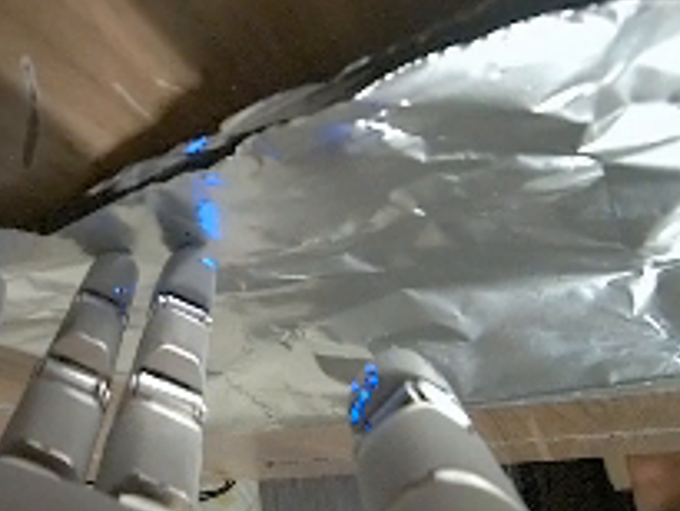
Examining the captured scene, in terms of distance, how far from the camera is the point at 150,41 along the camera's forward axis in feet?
0.387

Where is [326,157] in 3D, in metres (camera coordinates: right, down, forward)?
(-0.003, -0.015, 0.132)

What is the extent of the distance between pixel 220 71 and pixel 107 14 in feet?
0.083

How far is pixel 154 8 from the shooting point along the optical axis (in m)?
0.111

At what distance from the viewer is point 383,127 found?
0.128 metres

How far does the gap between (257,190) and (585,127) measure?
0.052 m

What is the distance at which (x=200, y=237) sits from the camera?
15.1 centimetres

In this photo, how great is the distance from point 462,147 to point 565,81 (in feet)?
0.057

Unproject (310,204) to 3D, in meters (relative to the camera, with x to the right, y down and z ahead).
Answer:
(-0.007, -0.009, 0.146)

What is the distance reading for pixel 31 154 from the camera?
141 mm

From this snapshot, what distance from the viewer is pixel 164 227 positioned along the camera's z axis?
0.481 ft

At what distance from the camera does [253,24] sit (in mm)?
120

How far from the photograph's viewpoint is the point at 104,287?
0.466 feet

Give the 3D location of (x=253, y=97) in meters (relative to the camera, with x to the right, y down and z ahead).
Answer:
(-0.016, -0.026, 0.134)

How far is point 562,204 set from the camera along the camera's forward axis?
0.163m
